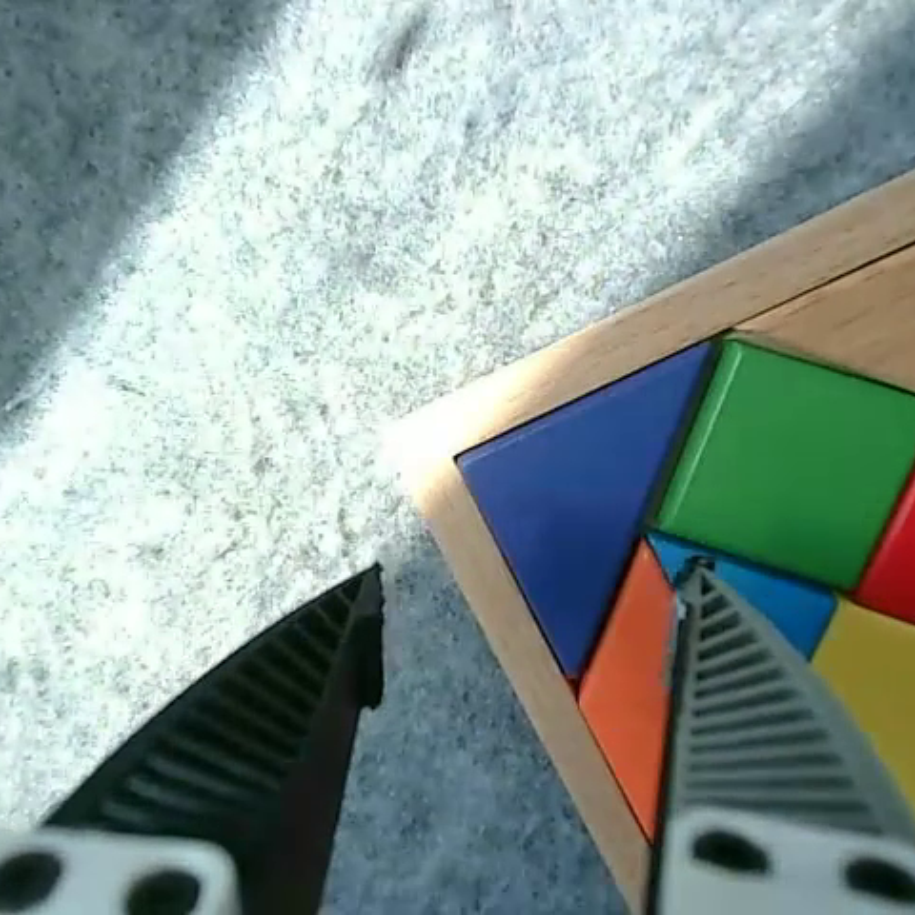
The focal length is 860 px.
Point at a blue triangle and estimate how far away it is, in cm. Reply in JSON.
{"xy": [586, 487], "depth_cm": 15.3}
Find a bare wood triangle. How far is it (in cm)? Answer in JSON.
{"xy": [910, 307], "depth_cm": 13.8}
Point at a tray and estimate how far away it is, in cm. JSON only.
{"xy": [624, 351], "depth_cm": 14.8}
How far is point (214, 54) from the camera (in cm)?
15.4
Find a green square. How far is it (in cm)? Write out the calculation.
Pixel: (795, 460)
Opposite edges: (691, 431), (897, 499)
Size in the image = √((897 − 691)² + (499 − 431)²) = 217 px
Real size ≈ 3.5 cm
Depth = focal length × real size / size in the image = 860 × 3.5 / 217 = 13.9 cm
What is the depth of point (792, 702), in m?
0.095
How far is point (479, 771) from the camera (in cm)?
17.9
